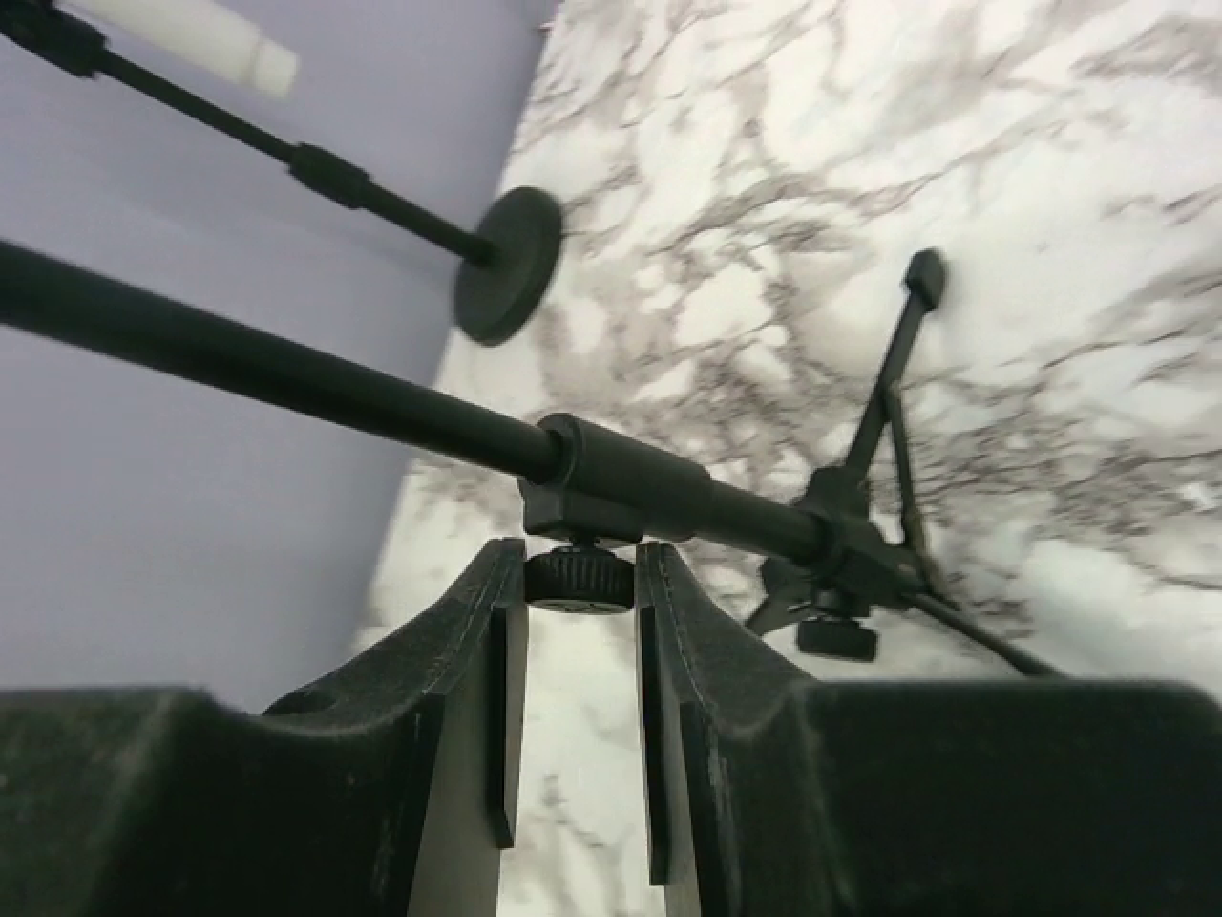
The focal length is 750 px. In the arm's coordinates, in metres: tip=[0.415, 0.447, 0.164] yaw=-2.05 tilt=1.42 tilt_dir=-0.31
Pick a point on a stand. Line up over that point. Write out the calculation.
Stand: pixel (510, 256)
Going straight down, the gripper lands at: (839, 633)
Offset right in the image ≈ -0.207 m
Offset up in the image ≈ 0.285 m
Image right, in the arm's axes = (cos(yaw), sin(yaw)) = (cos(-2.05), sin(-2.05)) = (-0.461, -0.887)
Image up, in the arm's axes = (-sin(yaw), cos(yaw)) = (0.887, -0.461)
Move = offset right × image right + offset up × image up = -0.207 × (-0.461, -0.887) + 0.285 × (0.887, -0.461) = (0.348, 0.052) m
New position = tip + move = (0.415, 0.447) + (0.348, 0.052) = (0.763, 0.499) m
Length of the move = √(0.348² + 0.052²) = 0.352 m
Lined up to begin with (within 0.02 m)? 0.352 ≥ 0.02, so no
